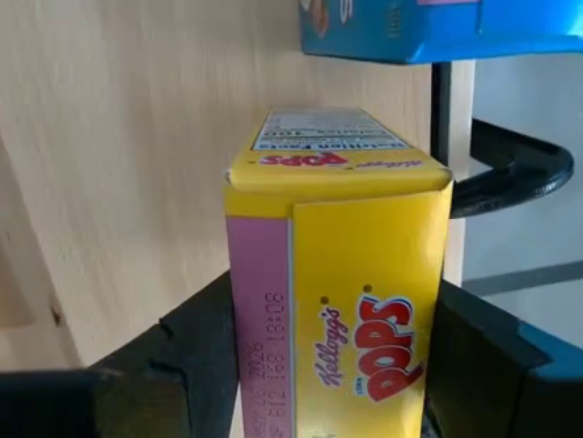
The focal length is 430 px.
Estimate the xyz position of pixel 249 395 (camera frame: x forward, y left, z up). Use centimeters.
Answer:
(9.6, 0.9, -4.0)

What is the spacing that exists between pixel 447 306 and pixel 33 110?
0.189 m

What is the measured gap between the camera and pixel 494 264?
1333mm

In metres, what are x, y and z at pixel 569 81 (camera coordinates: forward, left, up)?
(1.148, -0.760, 0.375)

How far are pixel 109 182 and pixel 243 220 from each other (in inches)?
5.68

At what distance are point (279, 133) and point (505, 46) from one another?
2.43 inches

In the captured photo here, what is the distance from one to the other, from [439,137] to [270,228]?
176mm

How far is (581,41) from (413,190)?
0.044m

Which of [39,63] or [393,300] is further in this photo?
[39,63]

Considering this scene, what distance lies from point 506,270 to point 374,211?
1.444 meters

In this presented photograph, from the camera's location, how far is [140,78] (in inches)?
7.38

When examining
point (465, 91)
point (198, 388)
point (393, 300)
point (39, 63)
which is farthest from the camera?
point (465, 91)

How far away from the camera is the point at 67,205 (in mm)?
203

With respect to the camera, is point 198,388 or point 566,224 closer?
point 198,388

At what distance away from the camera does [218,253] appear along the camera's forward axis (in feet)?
0.732

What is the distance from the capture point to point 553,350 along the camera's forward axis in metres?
0.065

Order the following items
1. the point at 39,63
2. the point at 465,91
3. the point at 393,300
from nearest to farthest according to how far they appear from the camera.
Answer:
the point at 393,300 < the point at 39,63 < the point at 465,91

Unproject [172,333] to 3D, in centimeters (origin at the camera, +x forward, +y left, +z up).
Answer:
(7.0, 2.0, -1.9)

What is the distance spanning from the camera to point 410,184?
81 mm

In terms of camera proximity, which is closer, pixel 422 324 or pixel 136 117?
pixel 422 324

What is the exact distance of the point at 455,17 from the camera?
0.248 feet

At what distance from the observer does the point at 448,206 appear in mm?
84

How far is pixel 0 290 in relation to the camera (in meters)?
0.260
